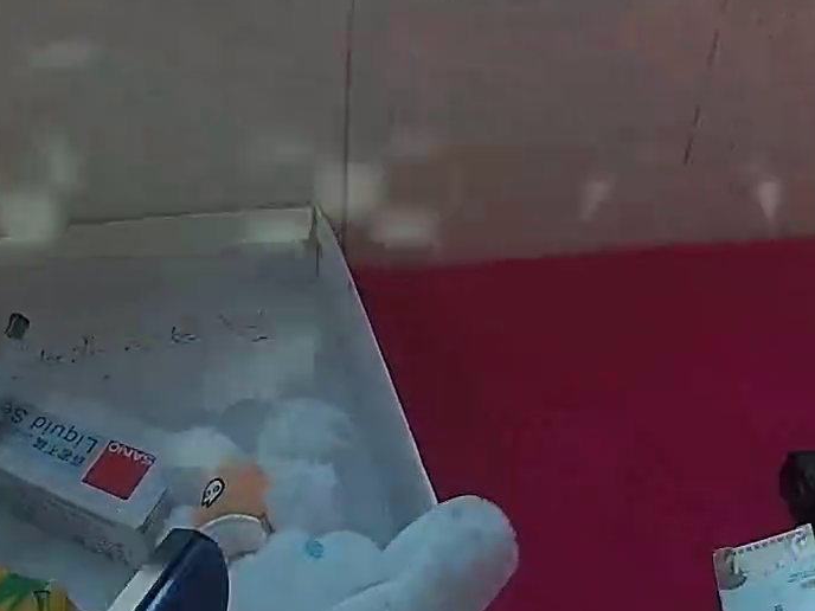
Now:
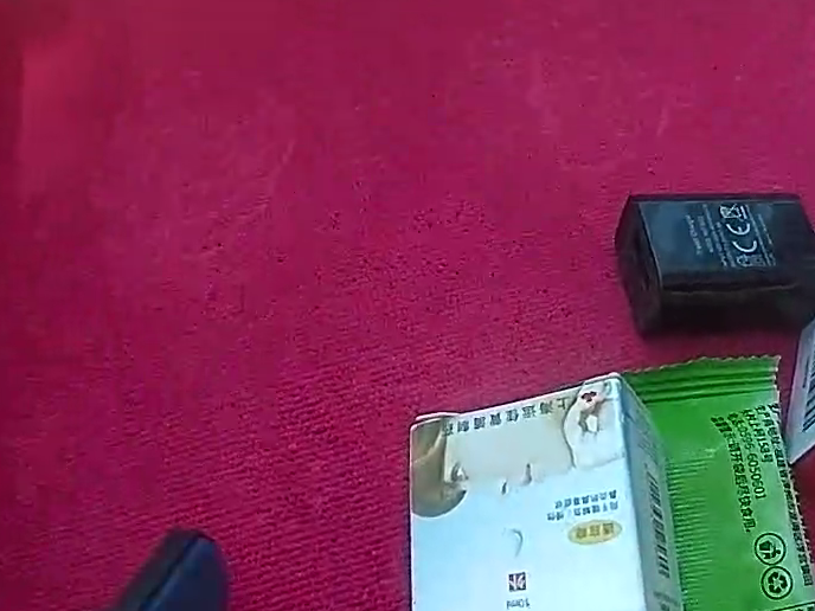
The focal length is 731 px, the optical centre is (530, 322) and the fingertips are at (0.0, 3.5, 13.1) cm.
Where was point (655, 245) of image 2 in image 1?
[806, 473]
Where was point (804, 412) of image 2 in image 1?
out of view
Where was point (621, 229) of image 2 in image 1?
[785, 466]
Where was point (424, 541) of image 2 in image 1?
[729, 600]
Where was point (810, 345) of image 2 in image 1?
out of view
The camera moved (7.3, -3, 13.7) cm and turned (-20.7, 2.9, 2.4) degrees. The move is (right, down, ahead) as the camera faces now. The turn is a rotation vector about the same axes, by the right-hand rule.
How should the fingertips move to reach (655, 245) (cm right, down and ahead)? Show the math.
Match in image 1: (806, 473)
Lens distortion: too large to triangulate
Estimated depth ≈ 14.8 cm
Right of the camera = (x - centre x) * depth / focal length = (655 - 530) * 14.8 / 731 = 2.5 cm
Down from the camera = (y - centre y) * depth / focal length = (245 - 322) * 14.8 / 731 = -1.6 cm
From the fingertips = (right, down, depth) - fingertips = (2.5, -1.6, 14.8) - (0.0, 3.5, 13.1) = (2.5, -5.1, 1.7) cm
Would the fingertips close on that exact spot? no
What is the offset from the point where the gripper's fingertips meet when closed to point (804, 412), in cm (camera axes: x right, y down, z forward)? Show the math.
Match in image 1: out of view, so can't triangulate
Estimated depth ≈ 14.2 cm
Right of the camera ≈ 5.6 cm
Down from the camera ≈ 1.8 cm
From the fingertips = (right, down, depth) - fingertips = (5.6, 1.8, 14.2) - (0.0, 3.5, 13.1) = (5.6, -1.7, 1.1) cm
Would the fingertips close on that exact spot? no
